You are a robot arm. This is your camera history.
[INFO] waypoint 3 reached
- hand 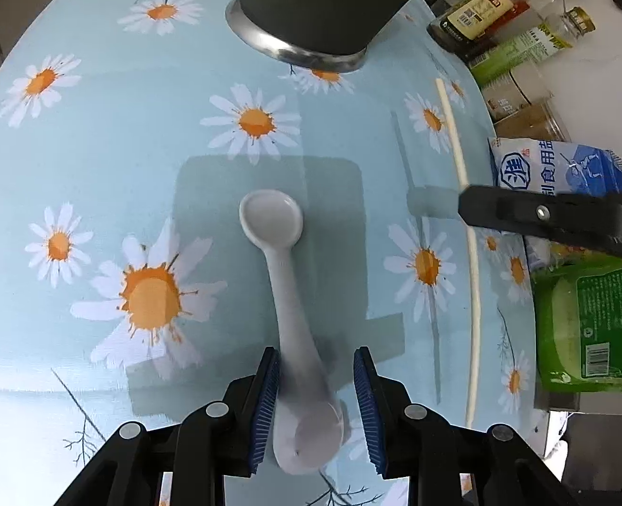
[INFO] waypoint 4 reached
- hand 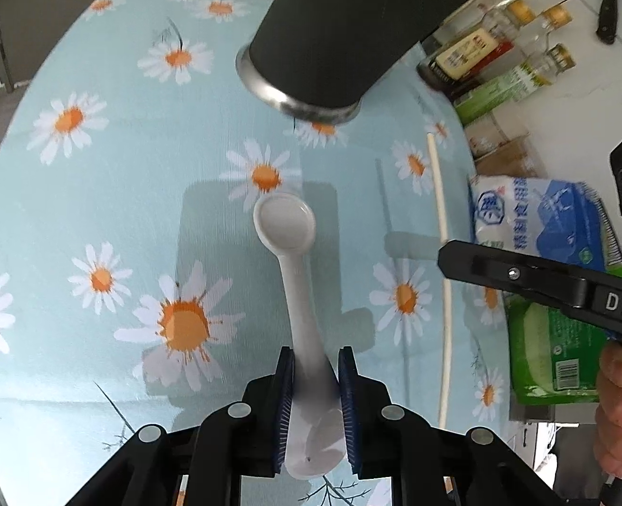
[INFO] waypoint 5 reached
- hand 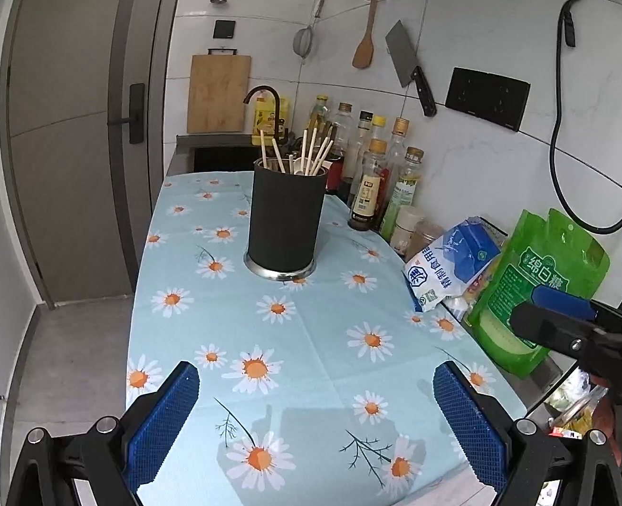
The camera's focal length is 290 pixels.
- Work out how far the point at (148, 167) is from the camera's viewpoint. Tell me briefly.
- 1188 millimeters from the camera.
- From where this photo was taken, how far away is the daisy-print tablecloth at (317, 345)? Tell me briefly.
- Roughly 345 millimeters.
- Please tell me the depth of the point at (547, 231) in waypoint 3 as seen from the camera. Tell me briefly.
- Depth: 88 millimeters.
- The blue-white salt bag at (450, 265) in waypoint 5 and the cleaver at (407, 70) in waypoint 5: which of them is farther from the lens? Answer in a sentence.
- It's the cleaver.
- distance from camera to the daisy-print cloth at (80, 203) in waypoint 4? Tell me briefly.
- 127 millimeters or so.
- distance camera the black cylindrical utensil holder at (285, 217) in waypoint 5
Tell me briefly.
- Estimated at 402 millimeters.
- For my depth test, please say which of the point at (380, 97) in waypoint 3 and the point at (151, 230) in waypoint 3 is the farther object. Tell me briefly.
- Probably the point at (380, 97) in waypoint 3.
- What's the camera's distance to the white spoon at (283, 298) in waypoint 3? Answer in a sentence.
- Its depth is about 123 millimeters.
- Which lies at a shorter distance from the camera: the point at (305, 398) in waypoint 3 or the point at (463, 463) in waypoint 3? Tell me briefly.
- Should be the point at (463, 463) in waypoint 3.
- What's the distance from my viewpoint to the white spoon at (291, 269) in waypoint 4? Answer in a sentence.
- I'd estimate 126 millimeters.
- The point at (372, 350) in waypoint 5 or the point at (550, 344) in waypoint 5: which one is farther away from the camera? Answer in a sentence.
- The more distant is the point at (372, 350) in waypoint 5.
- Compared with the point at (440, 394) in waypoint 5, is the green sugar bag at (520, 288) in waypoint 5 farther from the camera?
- Yes.
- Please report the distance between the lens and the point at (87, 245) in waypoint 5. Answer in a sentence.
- It's about 1235 millimeters away.
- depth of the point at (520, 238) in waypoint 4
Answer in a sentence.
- That's 263 millimeters.
